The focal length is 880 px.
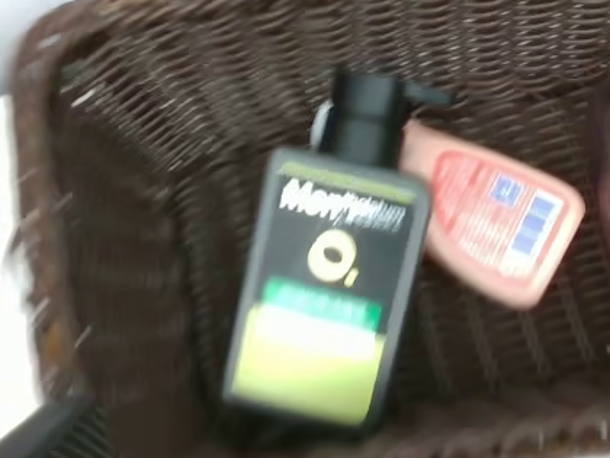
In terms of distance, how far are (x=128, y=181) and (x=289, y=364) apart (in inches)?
4.68

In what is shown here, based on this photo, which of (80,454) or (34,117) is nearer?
(80,454)

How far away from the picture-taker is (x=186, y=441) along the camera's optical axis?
345 millimetres

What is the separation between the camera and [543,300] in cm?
37.1

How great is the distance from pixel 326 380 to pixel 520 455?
71 mm

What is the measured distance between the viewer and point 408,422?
0.324 meters

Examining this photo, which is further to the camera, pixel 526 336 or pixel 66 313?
pixel 526 336

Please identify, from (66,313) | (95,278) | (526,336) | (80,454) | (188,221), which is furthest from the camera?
(188,221)

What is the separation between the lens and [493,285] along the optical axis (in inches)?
12.99

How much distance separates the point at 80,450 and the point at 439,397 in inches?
10.68

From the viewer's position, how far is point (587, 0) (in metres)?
0.343

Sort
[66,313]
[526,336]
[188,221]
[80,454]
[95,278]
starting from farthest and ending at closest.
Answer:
[188,221] > [526,336] > [95,278] > [66,313] > [80,454]

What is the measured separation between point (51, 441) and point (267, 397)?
0.211 meters

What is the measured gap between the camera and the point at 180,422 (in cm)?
34.9

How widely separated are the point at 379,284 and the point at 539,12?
0.432 ft

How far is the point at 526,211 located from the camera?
33.4cm

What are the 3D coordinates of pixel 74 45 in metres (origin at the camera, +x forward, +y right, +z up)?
(0.327, -0.084, 0.067)

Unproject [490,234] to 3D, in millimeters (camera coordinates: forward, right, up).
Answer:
(334, 71, -2)

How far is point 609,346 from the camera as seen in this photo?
0.364 meters

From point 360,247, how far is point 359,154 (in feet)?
0.120

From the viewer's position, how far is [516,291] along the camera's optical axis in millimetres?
328

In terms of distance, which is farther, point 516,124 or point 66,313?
point 516,124

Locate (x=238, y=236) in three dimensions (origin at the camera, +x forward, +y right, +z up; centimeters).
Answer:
(40.0, -3.0, -0.3)
